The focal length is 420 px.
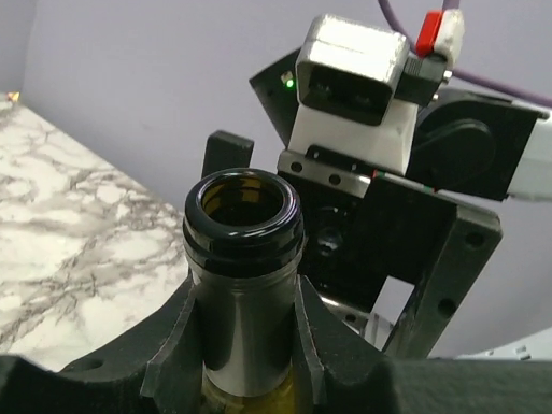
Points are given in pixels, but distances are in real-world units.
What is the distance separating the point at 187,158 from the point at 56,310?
0.36 m

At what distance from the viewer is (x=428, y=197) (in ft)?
0.64

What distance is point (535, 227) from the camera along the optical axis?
1.910 ft

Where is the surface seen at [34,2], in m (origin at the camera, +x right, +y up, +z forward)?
(-0.402, 0.340, 0.710)

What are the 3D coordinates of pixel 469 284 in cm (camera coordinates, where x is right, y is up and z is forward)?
(8.6, -3.4, 18.5)

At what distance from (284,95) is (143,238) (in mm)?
388

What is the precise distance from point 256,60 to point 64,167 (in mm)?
333

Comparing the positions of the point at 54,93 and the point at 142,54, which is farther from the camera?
the point at 54,93

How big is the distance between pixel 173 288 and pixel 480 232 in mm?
420

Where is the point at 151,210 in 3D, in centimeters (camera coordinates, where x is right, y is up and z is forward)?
(-19.4, -0.5, 65.4)

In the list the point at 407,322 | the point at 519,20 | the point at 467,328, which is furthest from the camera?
the point at 467,328

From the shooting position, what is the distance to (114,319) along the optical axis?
443 mm

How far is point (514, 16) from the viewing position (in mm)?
514

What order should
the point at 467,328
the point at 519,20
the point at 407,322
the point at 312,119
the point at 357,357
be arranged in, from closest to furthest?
the point at 357,357
the point at 407,322
the point at 312,119
the point at 519,20
the point at 467,328

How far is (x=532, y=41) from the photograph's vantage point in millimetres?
515

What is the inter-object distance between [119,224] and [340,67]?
48.9 cm

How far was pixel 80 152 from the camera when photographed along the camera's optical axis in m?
0.70

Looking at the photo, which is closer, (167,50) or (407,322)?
(407,322)

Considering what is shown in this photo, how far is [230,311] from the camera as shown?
0.331ft

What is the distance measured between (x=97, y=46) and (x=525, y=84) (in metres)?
0.64

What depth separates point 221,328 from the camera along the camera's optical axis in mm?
94

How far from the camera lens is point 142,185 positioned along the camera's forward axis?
2.480ft

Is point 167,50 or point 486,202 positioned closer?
point 486,202
